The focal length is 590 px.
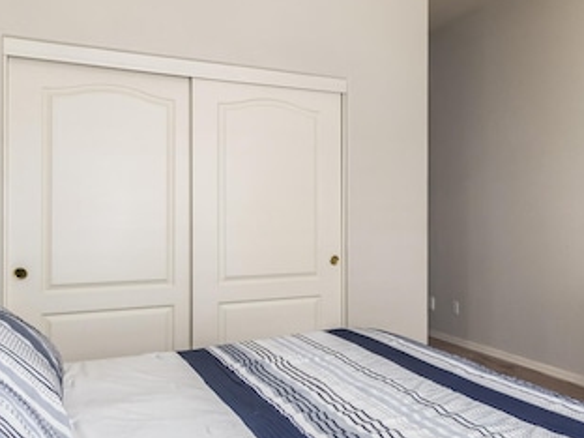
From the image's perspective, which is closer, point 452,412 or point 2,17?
point 452,412

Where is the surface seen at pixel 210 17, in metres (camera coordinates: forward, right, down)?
(3.16, -0.42, -1.07)

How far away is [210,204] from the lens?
323 cm

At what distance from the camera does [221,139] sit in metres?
3.25

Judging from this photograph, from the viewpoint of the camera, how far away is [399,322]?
363cm

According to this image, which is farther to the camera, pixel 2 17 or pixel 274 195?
pixel 274 195

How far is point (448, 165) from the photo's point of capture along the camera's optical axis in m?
5.05

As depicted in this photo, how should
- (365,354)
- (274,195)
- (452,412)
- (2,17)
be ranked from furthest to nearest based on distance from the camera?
1. (274,195)
2. (2,17)
3. (365,354)
4. (452,412)

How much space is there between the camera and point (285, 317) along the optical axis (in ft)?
11.2

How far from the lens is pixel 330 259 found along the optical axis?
3.49m

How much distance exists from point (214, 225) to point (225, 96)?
0.69 meters

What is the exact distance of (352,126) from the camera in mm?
3489

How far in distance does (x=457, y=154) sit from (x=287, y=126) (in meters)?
2.12

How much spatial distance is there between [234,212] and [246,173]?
0.22m

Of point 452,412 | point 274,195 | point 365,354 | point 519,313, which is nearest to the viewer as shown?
point 452,412

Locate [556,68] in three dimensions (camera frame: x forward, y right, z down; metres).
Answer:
(3.81, 1.84, -1.04)

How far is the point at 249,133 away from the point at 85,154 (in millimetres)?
813

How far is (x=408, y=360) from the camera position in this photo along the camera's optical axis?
6.43 ft

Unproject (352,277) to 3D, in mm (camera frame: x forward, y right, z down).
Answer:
(3526, 371, 341)

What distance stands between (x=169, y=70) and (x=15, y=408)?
2184 millimetres

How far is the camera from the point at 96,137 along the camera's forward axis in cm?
303

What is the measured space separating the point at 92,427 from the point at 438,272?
13.5ft

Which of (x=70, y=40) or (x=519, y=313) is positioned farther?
(x=519, y=313)
